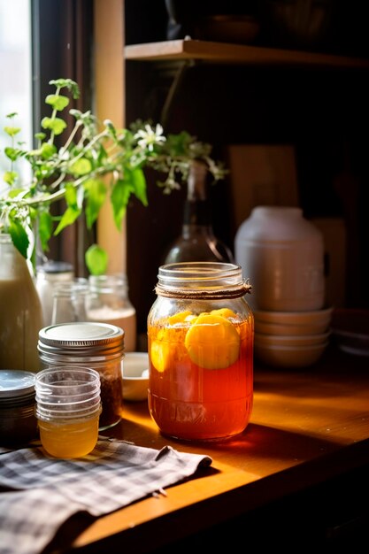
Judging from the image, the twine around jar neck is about 0.1 m long.
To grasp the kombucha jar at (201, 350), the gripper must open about 0.1 m.
